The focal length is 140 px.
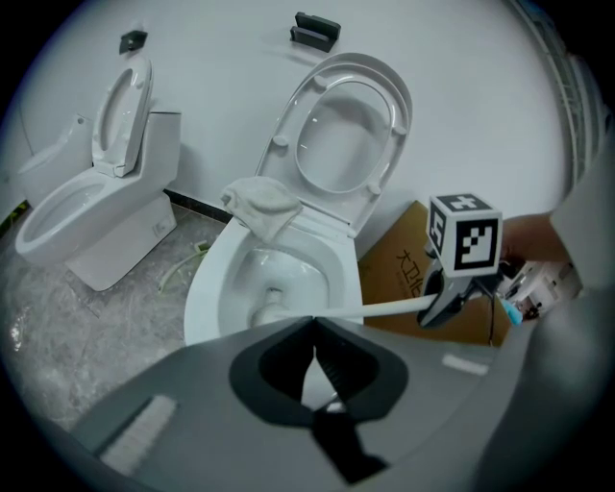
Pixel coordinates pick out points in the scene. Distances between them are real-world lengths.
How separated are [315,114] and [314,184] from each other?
0.697ft

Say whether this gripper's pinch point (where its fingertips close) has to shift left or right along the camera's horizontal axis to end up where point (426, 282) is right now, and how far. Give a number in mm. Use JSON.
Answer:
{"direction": "right", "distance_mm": 187}

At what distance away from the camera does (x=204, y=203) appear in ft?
2.472

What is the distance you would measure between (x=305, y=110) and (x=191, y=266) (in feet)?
2.515

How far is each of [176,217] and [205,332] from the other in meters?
0.923

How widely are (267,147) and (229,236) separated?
25.8cm

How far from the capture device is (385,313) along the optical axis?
0.678 feet

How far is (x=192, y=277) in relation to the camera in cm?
55.0

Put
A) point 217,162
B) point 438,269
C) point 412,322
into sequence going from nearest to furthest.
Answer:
point 438,269
point 412,322
point 217,162

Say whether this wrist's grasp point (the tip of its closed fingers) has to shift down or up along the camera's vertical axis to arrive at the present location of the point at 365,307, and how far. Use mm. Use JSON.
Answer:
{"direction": "down", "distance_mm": 54}

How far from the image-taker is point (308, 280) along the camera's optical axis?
49.3 cm

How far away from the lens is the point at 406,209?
2.310 ft

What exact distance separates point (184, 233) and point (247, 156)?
550mm

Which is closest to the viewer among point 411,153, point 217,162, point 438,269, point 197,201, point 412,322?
point 438,269

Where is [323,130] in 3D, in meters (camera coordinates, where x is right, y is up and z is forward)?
(0.038, 0.342, 0.363)

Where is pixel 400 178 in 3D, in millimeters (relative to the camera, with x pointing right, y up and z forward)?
(448, 337, 622)

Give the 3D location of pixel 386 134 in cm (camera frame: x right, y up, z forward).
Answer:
(21.8, 31.9, 32.6)

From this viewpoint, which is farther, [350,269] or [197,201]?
[197,201]

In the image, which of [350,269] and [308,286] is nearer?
[350,269]

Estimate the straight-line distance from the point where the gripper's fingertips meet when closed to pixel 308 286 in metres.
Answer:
0.389

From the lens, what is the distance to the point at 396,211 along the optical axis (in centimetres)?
74.5

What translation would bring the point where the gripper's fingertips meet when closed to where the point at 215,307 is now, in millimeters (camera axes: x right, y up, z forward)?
(-150, -40, 76)

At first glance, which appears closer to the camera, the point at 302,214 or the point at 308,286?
the point at 302,214

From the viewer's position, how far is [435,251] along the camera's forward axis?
5.82 inches

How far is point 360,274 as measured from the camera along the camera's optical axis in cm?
92.4

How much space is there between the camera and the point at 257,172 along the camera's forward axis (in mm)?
379

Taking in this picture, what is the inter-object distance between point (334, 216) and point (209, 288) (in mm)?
395
